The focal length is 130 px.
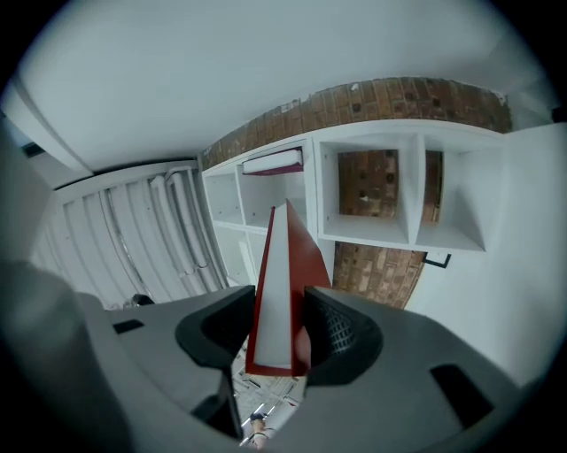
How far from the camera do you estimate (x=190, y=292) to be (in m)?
1.54

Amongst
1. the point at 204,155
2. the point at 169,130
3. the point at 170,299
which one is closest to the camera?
the point at 169,130

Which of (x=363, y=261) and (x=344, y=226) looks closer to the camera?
(x=344, y=226)

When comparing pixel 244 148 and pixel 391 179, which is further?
pixel 244 148

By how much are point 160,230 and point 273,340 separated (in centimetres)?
183.1

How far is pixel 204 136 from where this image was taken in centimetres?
86.0

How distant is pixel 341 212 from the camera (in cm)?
63.1

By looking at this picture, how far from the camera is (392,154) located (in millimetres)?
422

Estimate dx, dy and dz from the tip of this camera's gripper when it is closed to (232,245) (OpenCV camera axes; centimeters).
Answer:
(-33.3, 10.2, 78.4)

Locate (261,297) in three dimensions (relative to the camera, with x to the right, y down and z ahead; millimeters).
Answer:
(-16, 59, 98)

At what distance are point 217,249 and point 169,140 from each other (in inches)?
48.43

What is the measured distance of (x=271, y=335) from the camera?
2.96 inches

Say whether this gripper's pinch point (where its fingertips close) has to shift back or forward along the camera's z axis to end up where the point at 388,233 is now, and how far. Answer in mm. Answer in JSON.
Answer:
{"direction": "forward", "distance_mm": 221}

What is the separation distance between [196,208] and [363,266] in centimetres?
152.8

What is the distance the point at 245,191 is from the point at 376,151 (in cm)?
58.8

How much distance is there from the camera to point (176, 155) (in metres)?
1.09

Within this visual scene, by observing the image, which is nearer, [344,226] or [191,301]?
[191,301]

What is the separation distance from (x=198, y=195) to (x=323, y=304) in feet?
5.57

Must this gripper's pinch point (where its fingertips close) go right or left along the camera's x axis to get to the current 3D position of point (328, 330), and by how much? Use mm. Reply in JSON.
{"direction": "right", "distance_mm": 36}

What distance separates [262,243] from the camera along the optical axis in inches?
26.88

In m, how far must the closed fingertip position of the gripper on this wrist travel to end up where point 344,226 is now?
0.38

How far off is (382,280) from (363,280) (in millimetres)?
104

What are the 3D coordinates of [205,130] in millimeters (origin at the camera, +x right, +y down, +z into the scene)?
(-538, -661, 768)

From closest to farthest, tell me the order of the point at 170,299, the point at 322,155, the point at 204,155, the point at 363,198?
the point at 322,155, the point at 363,198, the point at 204,155, the point at 170,299

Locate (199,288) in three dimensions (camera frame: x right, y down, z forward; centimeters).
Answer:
(-91.5, 73.7, 127.8)

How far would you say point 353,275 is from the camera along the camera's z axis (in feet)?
2.27

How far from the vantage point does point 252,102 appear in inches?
21.63
